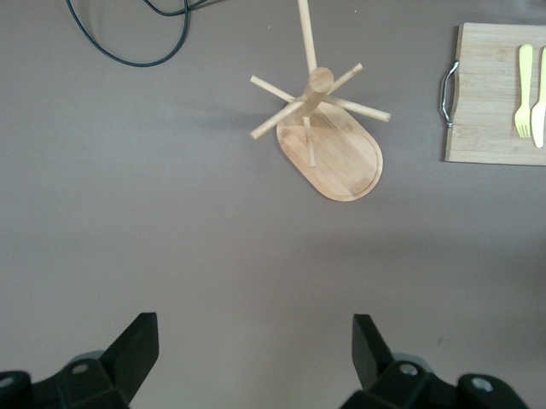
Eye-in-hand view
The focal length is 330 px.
Query: Could you tell me how far apart the surface at (394,30) and the cutting board at (490,119) really are (centimetres)?
Result: 23.6 cm
Query: Could you tell me how far apart the wooden peg rack at (328,141) and the surface at (426,149) really are (centimetres)?
Result: 18.5 cm
Query: Could you tell me how far apart the surface at (427,192) and the surface at (334,233) really are (centimetres)?
Result: 19.1 cm
Query: Could you tell me how far apart the surface at (66,213) and the surface at (42,174) really are (centimetres)?
Result: 8.6 cm
Query: If I'm looking through this camera, how far away is the wooden peg rack at (328,141) (centimetres)?
Result: 60.1 cm
Query: What distance separates the surface at (394,30) from the camera (centimetres)?
Result: 58.4 cm
